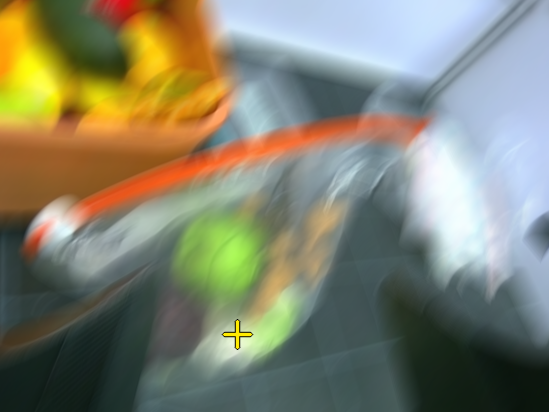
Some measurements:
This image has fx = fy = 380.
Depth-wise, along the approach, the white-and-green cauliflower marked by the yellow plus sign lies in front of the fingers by 54 millimeters.
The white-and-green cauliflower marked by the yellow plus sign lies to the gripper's left.
